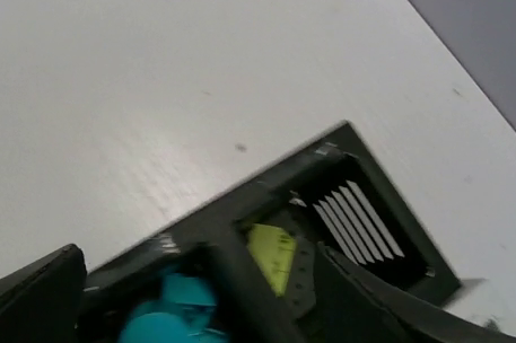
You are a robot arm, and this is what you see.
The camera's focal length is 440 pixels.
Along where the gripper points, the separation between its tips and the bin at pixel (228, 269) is 1.3 in.
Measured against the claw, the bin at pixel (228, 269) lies right.
